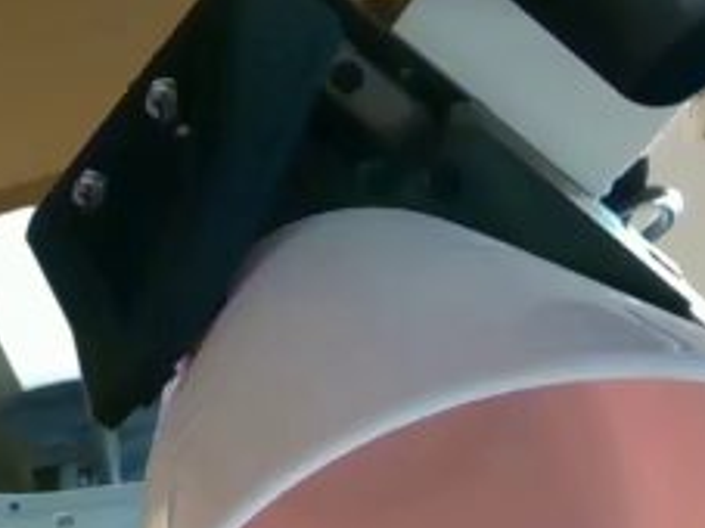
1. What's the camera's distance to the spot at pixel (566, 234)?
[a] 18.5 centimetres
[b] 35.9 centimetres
a
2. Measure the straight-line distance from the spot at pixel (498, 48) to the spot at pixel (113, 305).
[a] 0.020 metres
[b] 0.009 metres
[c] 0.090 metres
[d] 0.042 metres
c
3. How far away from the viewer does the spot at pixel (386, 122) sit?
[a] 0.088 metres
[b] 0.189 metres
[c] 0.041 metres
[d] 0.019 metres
b
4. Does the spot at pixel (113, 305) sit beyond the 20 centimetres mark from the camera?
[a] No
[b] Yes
a
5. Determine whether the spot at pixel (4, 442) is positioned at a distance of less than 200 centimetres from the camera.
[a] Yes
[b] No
b
